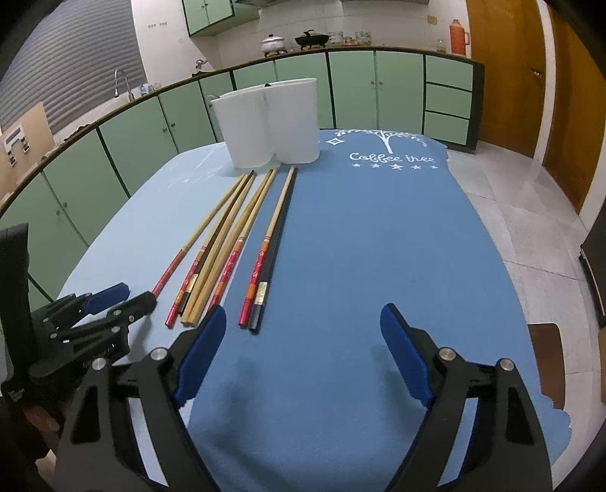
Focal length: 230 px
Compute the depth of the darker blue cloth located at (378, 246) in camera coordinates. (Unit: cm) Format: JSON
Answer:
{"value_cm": 19.6}
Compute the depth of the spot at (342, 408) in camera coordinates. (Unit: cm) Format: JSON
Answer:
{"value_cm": 11.0}
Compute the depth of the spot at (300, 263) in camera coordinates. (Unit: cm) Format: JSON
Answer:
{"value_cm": 19.4}
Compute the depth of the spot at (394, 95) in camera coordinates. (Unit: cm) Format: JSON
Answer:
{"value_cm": 137.8}
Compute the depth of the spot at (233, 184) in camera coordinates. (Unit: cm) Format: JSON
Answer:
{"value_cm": 31.1}
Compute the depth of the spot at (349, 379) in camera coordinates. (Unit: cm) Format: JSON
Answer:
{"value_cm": 12.3}
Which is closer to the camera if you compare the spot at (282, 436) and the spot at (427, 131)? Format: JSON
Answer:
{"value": "spot at (282, 436)"}
